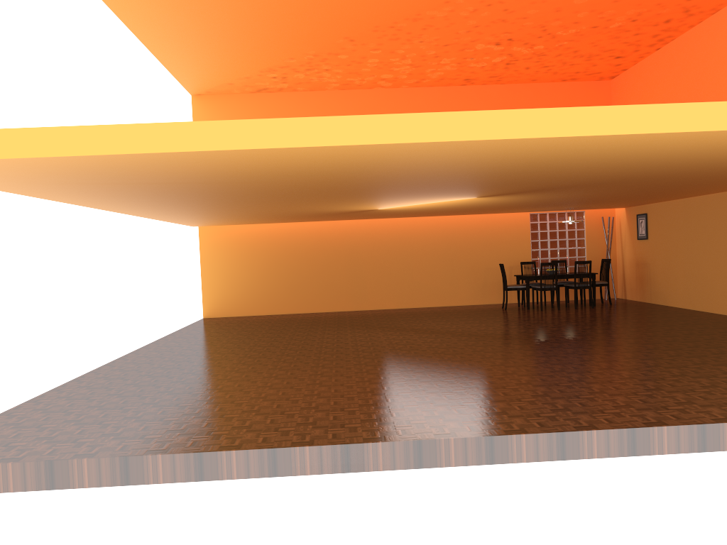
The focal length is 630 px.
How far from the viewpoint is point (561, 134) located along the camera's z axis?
3624 mm

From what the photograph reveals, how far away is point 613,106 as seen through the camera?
3.63 meters

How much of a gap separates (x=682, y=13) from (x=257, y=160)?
24.5 feet

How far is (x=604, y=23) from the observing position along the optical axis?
891cm

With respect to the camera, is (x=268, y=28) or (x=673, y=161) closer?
(x=673, y=161)

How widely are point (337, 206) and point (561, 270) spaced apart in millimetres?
5398

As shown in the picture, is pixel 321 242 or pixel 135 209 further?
pixel 321 242

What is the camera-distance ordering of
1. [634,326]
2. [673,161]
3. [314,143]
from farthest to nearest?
[634,326] > [673,161] > [314,143]

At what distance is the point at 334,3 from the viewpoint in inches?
306

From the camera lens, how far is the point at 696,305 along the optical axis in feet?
31.2

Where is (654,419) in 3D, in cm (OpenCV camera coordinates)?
(178, 90, 386)

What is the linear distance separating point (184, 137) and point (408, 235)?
8.68 metres

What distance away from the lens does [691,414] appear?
3930 mm

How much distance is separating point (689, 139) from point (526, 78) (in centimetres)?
827

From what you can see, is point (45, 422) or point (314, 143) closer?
point (314, 143)

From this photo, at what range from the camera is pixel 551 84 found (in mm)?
12043

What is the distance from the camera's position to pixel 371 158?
163 inches

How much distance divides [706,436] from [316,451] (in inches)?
90.4

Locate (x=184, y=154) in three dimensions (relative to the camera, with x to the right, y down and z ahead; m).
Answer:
(-1.03, -0.68, 3.64)

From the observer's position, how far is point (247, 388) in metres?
5.31

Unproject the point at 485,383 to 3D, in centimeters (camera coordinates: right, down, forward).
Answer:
(99, 90, 508)

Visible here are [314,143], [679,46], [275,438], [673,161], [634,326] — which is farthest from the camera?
[679,46]

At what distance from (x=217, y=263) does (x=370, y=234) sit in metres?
2.94
